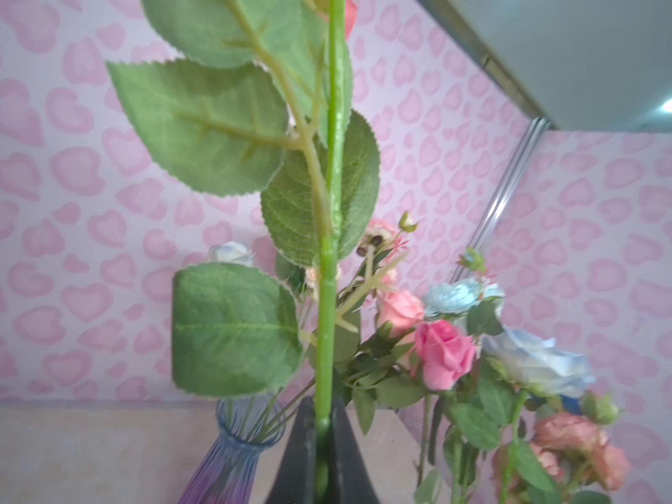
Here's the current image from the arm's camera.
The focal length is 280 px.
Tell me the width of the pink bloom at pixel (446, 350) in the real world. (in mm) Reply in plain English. The span of the pink bloom at pixel (446, 350) from edge to edge is 46 mm.
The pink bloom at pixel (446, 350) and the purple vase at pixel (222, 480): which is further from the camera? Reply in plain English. In terms of distance to the camera, between the pink bloom at pixel (446, 350) and the purple vase at pixel (222, 480) the larger belongs to the purple vase.
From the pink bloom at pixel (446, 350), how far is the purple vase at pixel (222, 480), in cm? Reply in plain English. The Euclidean distance from the pink bloom at pixel (446, 350) to the purple vase at pixel (222, 480) measures 34.5 cm.
